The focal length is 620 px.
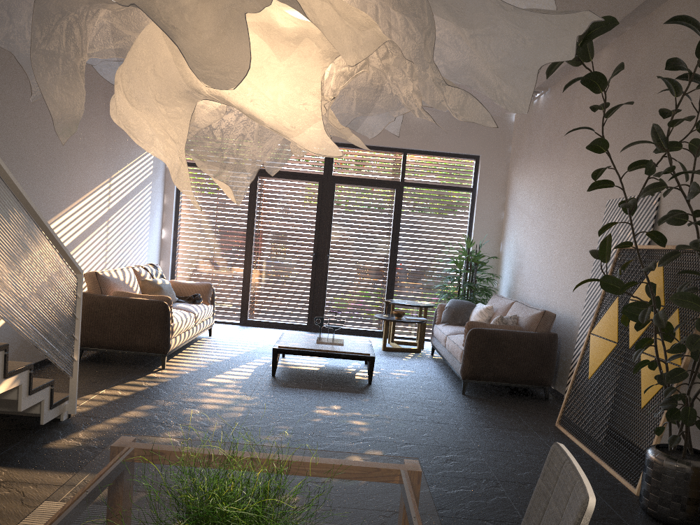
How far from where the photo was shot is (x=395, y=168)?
9586 mm

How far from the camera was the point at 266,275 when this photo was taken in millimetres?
9622

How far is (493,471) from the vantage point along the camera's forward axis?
4.02 meters

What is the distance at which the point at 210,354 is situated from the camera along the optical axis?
7115mm

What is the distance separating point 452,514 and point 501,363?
301 centimetres

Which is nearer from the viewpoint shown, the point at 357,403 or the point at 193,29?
the point at 193,29

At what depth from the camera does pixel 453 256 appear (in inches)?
379

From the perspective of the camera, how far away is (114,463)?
1.78 meters

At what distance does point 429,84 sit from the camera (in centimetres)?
113

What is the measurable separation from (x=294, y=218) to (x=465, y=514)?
6.77 metres

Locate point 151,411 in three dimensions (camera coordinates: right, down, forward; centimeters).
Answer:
(-152, 114, 469)

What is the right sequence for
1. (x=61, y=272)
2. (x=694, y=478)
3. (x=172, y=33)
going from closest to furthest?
(x=172, y=33) < (x=694, y=478) < (x=61, y=272)

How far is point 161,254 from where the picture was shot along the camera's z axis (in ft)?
30.9

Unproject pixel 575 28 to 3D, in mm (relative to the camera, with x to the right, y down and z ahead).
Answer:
(330, -342, 925)

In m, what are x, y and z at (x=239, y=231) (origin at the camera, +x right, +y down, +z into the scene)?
(-1.71, -0.47, 9.60)

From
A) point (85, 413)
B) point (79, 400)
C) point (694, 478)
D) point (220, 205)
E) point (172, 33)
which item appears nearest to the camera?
point (172, 33)

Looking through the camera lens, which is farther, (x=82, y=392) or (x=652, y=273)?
(x=82, y=392)

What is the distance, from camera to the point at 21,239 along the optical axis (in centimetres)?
347

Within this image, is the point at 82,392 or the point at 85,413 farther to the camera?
the point at 82,392

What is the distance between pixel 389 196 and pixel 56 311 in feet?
20.7

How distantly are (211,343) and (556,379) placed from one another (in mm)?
4147

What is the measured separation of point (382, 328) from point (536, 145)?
3.49 meters

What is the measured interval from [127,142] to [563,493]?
7.28m
